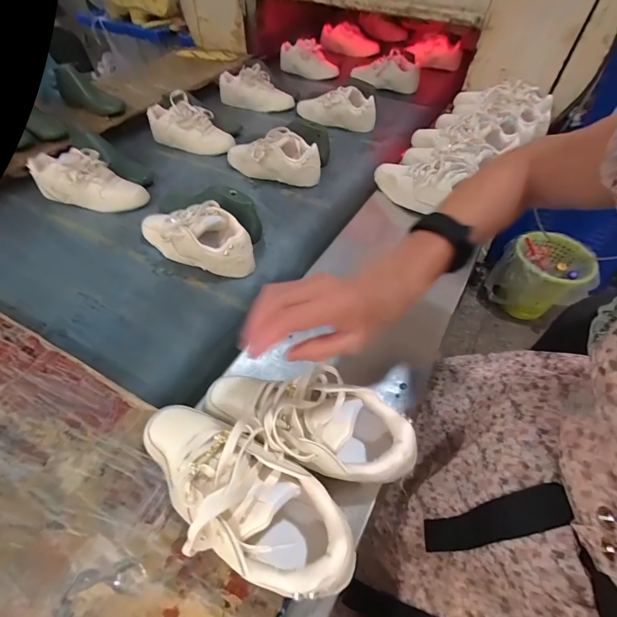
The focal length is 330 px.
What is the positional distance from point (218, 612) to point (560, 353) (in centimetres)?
46.7

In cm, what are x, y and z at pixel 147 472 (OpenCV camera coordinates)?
(-17.6, 17.9, 36.3)

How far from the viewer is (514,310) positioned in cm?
158.4

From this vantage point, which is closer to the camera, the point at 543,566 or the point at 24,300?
the point at 543,566

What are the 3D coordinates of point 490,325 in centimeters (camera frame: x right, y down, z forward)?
(84.0, 7.7, 154.1)

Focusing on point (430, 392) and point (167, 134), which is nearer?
point (430, 392)

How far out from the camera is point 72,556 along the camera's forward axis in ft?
1.06

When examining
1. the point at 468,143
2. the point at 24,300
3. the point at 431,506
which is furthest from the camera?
the point at 468,143

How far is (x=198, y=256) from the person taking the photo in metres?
0.58

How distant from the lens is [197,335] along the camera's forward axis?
21.48 inches

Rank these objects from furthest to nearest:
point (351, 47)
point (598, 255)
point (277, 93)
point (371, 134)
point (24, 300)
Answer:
point (351, 47)
point (598, 255)
point (277, 93)
point (371, 134)
point (24, 300)

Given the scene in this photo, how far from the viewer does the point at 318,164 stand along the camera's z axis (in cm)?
81.7

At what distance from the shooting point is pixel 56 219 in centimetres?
74.5

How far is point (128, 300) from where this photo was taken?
0.59 metres

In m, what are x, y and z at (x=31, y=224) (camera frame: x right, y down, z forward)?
(-0.607, -0.183, 0.730)

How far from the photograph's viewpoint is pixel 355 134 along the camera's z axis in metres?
1.08

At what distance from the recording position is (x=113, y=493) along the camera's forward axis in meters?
0.35

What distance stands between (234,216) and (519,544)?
0.59 metres

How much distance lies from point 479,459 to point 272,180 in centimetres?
74.1

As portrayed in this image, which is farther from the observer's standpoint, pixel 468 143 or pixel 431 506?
pixel 468 143

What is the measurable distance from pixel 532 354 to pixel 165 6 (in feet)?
7.52

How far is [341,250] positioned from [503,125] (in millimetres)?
577

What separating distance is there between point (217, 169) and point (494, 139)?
0.67 metres
